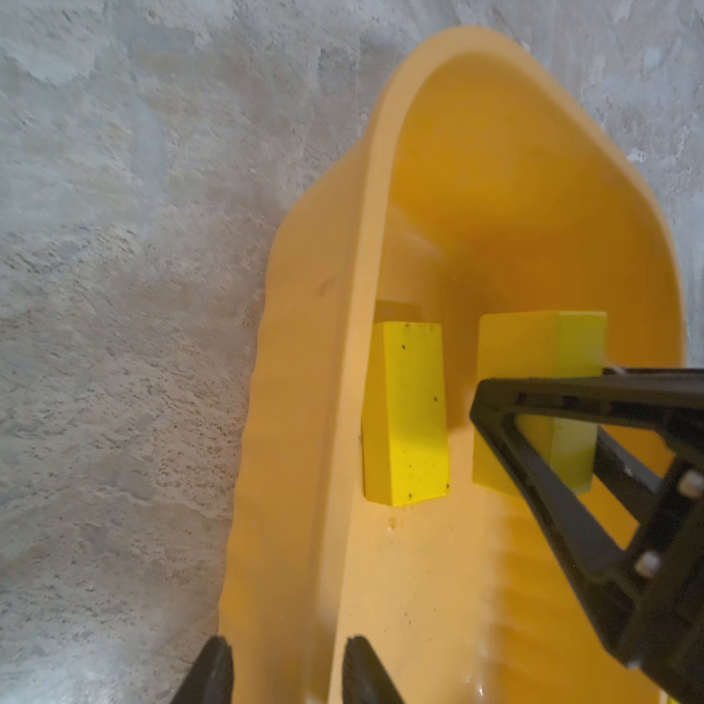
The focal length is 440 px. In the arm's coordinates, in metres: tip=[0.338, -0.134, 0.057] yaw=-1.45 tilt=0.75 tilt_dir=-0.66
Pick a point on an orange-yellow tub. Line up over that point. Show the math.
Orange-yellow tub: at (484, 206)
Where the gripper would land: (290, 651)
Offset right in the image ≈ 0.098 m
Offset up in the image ≈ 0.122 m
Image right, in the arm's axes = (cos(yaw), sin(yaw)) = (cos(-1.45), sin(-1.45)) = (0.121, -0.993)
Image up, in the arm's axes = (-sin(yaw), cos(yaw)) = (0.993, 0.121)
Move = offset right × image right + offset up × image up = 0.098 × (0.121, -0.993) + 0.122 × (0.993, 0.121) = (0.133, -0.083) m
Goal = tip + move = (0.338, -0.134) + (0.133, -0.083) = (0.471, -0.217) m
Length of the move = √(0.133² + (-0.083)²) = 0.157 m
Already lined up (within 0.02 m)? 0.157 ≥ 0.02, so no
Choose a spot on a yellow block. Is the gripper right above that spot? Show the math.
Yellow block: at (406, 403)
Where the gripper would land: (290, 651)
Offset right in the image ≈ 0.064 m
Offset up in the image ≈ 0.052 m
Image right, in the arm's axes = (cos(yaw), sin(yaw)) = (cos(-1.45), sin(-1.45)) = (0.121, -0.993)
Image up, in the arm's axes = (-sin(yaw), cos(yaw)) = (0.993, 0.121)
Move = offset right × image right + offset up × image up = 0.064 × (0.121, -0.993) + 0.052 × (0.993, 0.121) = (0.059, -0.057) m
Goal = tip + move = (0.338, -0.134) + (0.059, -0.057) = (0.397, -0.191) m
Length of the move = √(0.059² + (-0.057)²) = 0.082 m
Lined up (within 0.02 m)? 0.082 ≥ 0.02, so no
